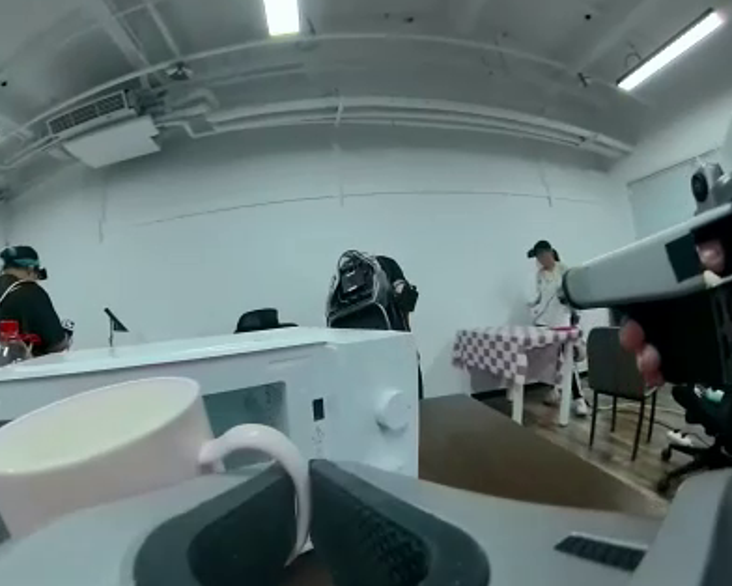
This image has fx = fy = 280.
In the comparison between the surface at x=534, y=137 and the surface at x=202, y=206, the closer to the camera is the surface at x=202, y=206.
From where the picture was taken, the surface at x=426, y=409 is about 0.7 m away.
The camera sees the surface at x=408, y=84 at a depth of 2.7 m.
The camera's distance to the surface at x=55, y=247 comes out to 2.0 m.
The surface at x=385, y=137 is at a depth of 2.9 m.
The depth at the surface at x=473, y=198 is 3.0 m.
